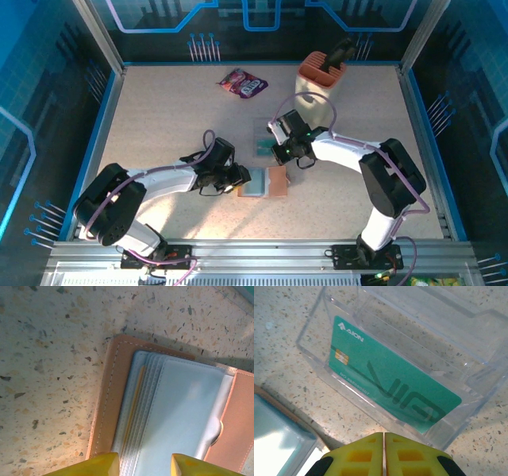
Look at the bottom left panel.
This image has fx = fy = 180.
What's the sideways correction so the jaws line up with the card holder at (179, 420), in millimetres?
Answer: Right 20mm
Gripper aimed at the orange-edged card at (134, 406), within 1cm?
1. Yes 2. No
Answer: 2
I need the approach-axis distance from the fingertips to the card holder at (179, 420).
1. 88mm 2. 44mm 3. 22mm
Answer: 3
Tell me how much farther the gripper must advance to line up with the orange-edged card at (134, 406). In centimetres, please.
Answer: 1.0cm
